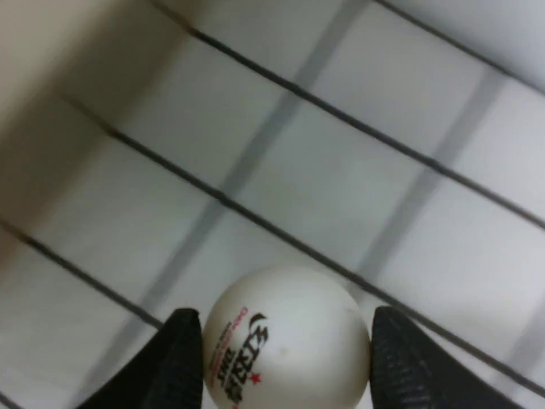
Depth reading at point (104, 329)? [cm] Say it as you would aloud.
Fifteen centimetres.
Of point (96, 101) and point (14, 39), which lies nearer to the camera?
Point (14, 39).
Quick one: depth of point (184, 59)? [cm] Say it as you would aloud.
Sixteen centimetres.
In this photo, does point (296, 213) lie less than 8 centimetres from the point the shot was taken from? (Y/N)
N.
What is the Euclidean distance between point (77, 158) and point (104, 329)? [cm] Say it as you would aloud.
Five centimetres.
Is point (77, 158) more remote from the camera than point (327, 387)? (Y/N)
Y.
